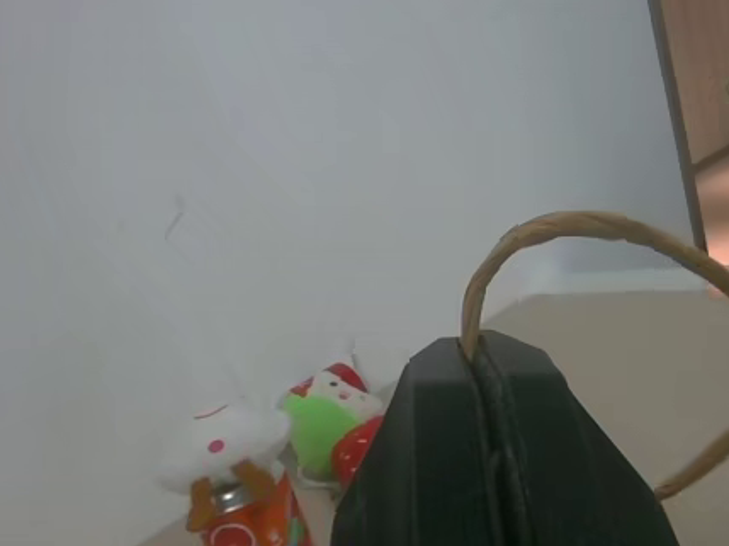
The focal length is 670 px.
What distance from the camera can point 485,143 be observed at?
2.906ft

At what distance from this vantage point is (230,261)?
2.189ft

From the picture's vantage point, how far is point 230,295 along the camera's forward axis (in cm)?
66.2

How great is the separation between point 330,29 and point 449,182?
0.743 feet

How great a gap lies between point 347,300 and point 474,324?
64.5cm

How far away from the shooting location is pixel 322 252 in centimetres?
73.1

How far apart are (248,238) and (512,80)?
459 mm

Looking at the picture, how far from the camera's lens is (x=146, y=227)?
2.044 ft

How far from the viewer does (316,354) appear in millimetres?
711

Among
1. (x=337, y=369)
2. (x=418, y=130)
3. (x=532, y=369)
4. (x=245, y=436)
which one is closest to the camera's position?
(x=532, y=369)

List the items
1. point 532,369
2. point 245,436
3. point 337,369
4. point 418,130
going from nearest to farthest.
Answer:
point 532,369 < point 245,436 < point 337,369 < point 418,130

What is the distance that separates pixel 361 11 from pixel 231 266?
35.1 cm

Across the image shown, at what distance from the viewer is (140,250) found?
61.6 centimetres

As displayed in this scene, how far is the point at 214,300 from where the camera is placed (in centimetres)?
65.2

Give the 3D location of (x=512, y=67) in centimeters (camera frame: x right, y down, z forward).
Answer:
(20.3, -28.2, 92.5)

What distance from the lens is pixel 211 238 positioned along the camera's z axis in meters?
0.659

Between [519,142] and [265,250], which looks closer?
[265,250]

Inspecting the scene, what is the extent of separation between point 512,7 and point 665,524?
0.970 metres

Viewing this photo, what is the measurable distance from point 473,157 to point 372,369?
1.030ft

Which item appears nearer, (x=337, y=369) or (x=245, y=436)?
(x=245, y=436)

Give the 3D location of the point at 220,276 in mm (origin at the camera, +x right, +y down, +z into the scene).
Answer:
(-138, 3, 658)

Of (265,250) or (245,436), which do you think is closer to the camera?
(245,436)

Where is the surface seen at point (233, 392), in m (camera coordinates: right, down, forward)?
(-0.126, 0.115, 0.650)
